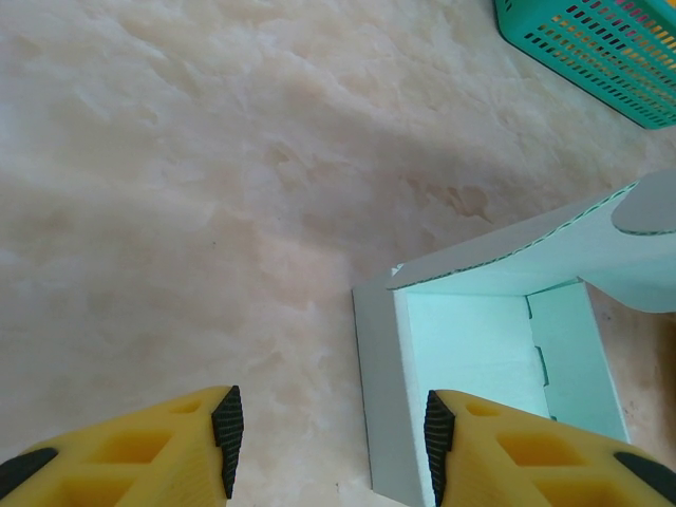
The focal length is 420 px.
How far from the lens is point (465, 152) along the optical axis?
31.5 cm

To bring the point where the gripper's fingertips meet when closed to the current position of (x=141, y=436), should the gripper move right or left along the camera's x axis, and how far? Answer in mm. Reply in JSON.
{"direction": "left", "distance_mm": 33}

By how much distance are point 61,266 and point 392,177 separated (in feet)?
0.617

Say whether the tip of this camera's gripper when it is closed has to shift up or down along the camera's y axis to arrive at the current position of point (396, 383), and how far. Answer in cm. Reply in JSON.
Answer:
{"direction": "down", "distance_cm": 2.2}

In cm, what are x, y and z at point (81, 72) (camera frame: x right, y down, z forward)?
(-11.5, -8.5, 18.9)

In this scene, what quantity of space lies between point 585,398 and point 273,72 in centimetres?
27.5

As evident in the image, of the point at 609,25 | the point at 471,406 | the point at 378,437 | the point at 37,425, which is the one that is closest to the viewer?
the point at 471,406

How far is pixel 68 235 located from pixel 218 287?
0.210 ft

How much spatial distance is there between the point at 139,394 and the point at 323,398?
8.2 cm

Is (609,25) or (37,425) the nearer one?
(37,425)

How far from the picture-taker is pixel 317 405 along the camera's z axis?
197 millimetres

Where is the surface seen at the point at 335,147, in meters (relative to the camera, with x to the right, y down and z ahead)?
(0.003, -0.066, 0.252)

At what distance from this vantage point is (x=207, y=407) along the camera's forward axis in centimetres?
7.8

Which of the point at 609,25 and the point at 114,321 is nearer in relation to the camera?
the point at 114,321

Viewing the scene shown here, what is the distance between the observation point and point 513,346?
273 mm

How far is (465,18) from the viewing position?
1.237 ft

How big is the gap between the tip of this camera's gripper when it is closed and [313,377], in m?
0.110

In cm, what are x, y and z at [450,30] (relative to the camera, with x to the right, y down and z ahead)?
(10.4, -19.7, 35.7)

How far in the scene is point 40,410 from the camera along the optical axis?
146 millimetres

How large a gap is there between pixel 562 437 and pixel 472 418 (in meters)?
0.014

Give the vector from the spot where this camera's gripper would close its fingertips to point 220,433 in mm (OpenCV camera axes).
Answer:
(-22, -1, -15)

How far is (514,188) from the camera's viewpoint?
0.333m

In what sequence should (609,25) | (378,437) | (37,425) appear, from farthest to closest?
(609,25) > (378,437) > (37,425)

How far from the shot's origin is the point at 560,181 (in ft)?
1.222

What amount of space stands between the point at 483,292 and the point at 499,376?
5.3cm

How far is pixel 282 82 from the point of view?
0.808ft

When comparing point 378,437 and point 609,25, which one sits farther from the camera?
point 609,25
